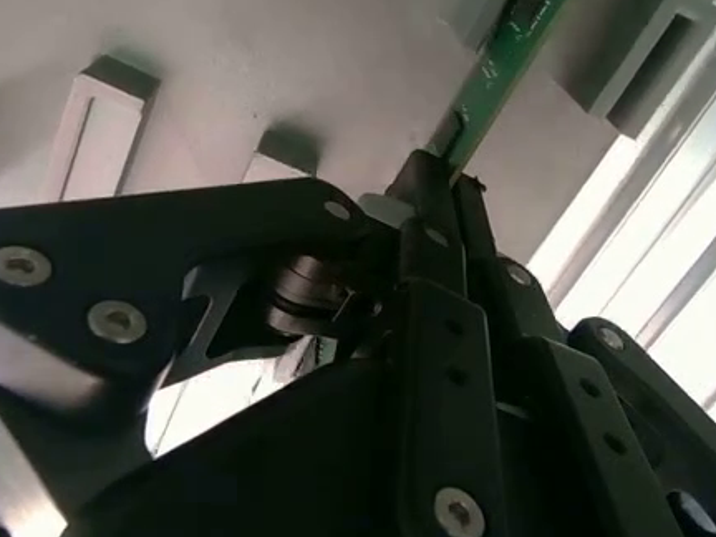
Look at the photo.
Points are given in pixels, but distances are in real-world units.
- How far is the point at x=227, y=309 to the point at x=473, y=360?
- ~3.9 centimeters.
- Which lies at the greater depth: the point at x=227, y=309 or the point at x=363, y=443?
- The point at x=227, y=309.
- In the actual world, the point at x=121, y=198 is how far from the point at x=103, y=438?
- ~3.4 centimeters.
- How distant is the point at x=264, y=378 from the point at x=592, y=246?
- ~12.2 centimeters.
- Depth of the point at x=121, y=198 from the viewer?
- ~9.3 centimeters.
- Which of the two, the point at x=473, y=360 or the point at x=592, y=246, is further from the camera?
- The point at x=592, y=246.
